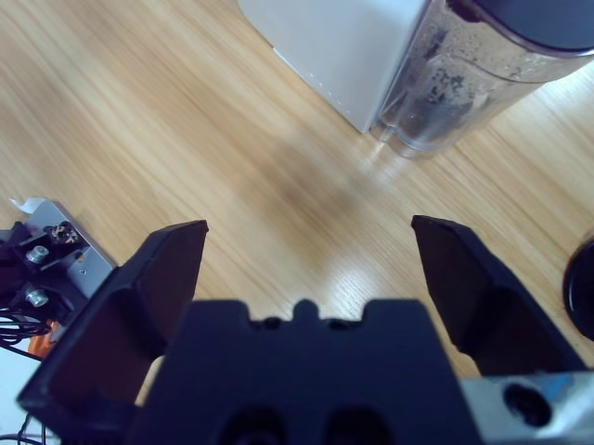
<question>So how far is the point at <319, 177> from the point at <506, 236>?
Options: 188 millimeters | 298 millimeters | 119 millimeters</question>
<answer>188 millimeters</answer>
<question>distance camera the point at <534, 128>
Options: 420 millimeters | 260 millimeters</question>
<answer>260 millimeters</answer>
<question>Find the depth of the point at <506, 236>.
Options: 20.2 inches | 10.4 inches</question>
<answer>10.4 inches</answer>
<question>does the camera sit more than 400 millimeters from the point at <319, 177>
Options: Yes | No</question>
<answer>No</answer>
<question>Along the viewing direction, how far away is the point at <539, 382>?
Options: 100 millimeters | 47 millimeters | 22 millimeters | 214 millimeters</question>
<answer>47 millimeters</answer>
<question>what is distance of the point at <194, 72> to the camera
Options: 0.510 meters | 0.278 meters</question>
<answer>0.278 meters</answer>
